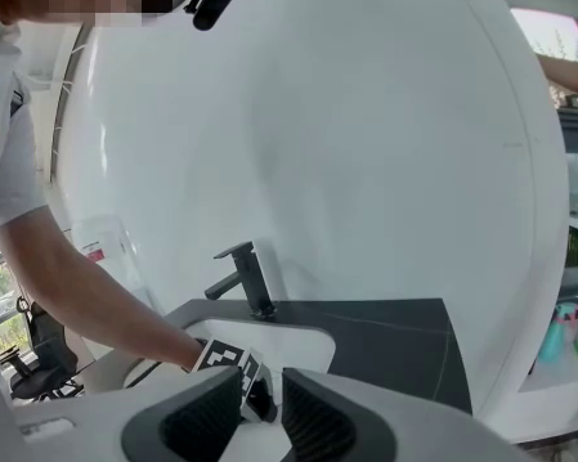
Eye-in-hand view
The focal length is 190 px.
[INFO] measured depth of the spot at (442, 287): 32.4 centimetres
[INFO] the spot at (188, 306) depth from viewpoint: 59.5 centimetres
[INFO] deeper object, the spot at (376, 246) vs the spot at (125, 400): The spot at (376, 246)
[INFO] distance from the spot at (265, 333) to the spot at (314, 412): 36.3 centimetres
